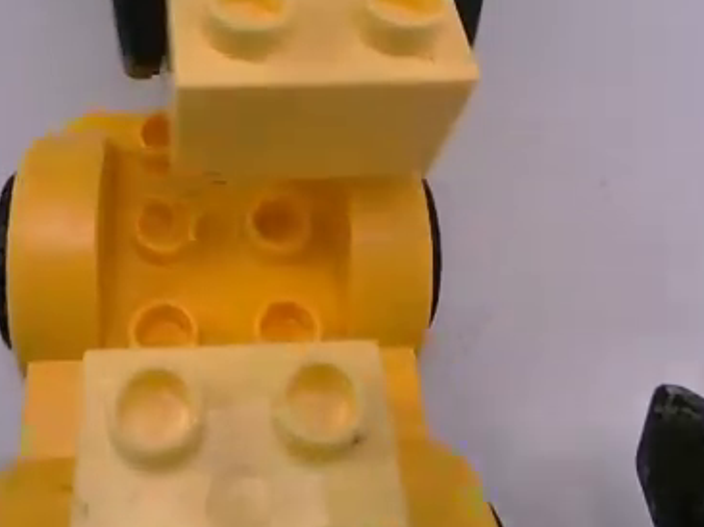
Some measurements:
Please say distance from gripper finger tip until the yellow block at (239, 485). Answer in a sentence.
The yellow block at (239, 485) is located 0.024 m from the end effector's fingertips.

